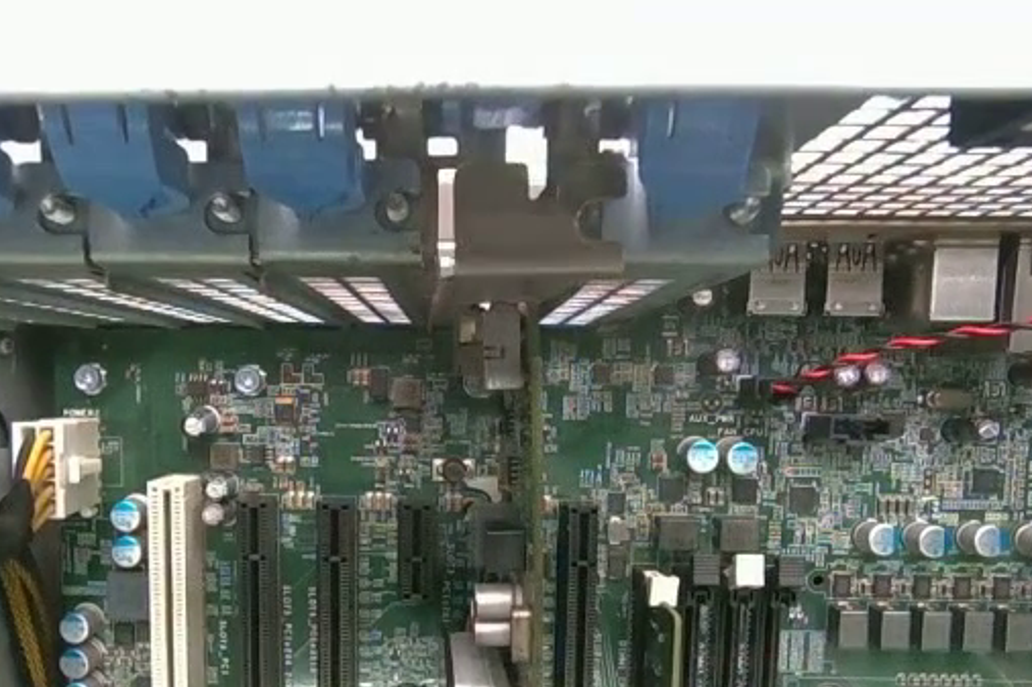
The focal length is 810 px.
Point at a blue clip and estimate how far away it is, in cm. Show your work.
Pixel: (119, 155)
Opposite edges: (54, 160), (186, 160)
Apparent size = 186 - 54 = 132 px
Physical size ≈ 1.4 cm
Distance = focal length * physical size / apparent size = 810 * 1.4 / 132 = 8.6 cm
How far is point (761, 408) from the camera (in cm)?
20.3
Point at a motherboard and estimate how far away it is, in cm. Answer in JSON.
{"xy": [816, 590], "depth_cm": 20.6}
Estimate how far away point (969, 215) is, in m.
0.161
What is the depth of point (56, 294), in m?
0.130
